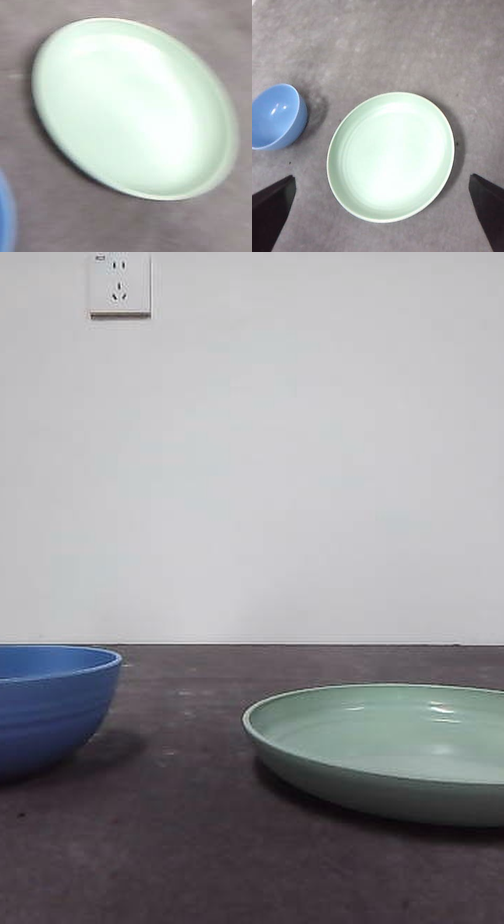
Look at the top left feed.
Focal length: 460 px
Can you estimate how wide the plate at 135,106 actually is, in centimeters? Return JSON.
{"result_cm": 21.0}
